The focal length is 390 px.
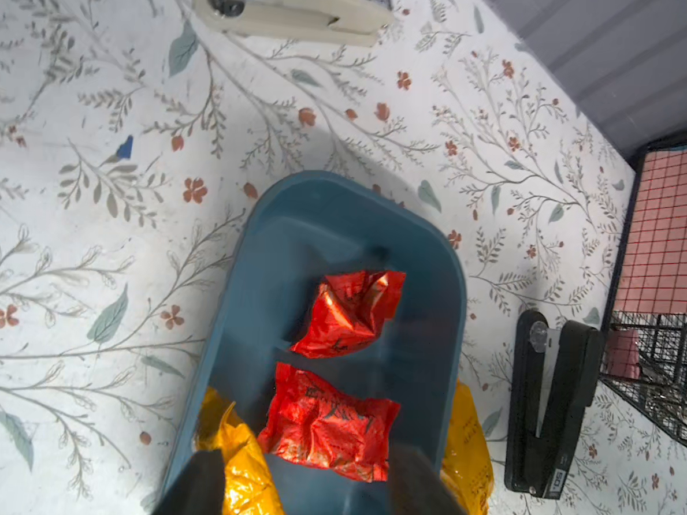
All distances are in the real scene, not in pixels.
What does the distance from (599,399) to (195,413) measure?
460 millimetres

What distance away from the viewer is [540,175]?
44.7 centimetres

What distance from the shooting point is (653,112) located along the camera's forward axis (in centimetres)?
52.2

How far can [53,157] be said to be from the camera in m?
0.21

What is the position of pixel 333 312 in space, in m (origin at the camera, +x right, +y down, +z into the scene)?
(-0.008, 0.033, 0.257)

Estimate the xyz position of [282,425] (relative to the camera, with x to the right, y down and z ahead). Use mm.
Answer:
(-40, 101, 250)

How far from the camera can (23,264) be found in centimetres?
19.9

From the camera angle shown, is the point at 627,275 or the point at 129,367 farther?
the point at 627,275

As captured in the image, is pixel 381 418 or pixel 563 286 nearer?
pixel 381 418

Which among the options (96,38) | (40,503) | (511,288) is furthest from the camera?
(511,288)

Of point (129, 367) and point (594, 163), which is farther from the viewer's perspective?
point (594, 163)

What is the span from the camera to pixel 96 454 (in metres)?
0.21

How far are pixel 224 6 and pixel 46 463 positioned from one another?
29.0 cm

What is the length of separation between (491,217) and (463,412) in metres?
0.18

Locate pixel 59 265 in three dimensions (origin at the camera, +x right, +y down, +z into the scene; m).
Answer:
(-0.165, 0.004, 0.208)

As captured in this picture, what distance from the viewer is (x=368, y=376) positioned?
12.22 inches

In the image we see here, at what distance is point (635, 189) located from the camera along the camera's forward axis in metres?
0.54

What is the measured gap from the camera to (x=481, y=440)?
0.32 metres

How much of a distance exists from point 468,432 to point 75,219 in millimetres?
306

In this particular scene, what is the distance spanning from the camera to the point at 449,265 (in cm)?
28.3

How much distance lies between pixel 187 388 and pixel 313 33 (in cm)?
26.4

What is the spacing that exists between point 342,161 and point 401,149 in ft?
0.21

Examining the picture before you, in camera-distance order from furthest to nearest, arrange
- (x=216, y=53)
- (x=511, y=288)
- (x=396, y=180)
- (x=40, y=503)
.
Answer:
(x=511, y=288) → (x=396, y=180) → (x=216, y=53) → (x=40, y=503)
